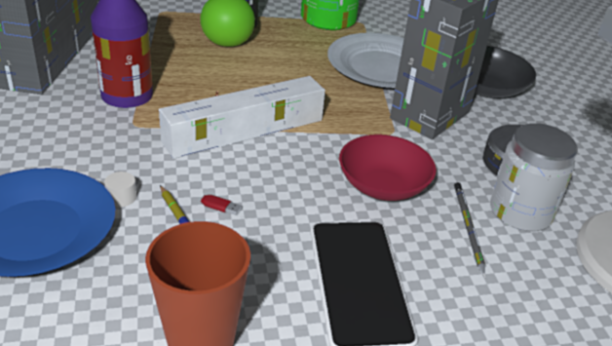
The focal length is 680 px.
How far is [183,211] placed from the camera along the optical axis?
69.2 cm

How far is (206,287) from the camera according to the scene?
1.859 feet

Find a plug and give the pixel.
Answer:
(220, 204)

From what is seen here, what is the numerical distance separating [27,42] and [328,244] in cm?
42.5

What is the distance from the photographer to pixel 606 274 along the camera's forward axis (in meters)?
0.640

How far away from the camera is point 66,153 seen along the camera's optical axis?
2.470 feet

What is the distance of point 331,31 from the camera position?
1038 mm

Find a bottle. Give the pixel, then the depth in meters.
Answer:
[122,45], 0.780 meters

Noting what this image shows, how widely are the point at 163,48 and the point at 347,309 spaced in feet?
1.696

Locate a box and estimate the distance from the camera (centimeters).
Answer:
[240,116], 77.2 centimeters

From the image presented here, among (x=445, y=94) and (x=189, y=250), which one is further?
(x=445, y=94)

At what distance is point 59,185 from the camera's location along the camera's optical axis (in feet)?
2.271

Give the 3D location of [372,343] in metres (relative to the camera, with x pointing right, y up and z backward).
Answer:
(0.056, -0.143, -0.568)

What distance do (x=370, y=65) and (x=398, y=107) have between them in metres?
0.136

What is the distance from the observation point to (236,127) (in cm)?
77.8

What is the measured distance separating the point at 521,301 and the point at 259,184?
294 millimetres

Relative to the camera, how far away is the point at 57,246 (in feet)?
2.090

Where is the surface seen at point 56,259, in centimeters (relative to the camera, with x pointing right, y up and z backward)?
(-21.9, -7.6, -61.2)
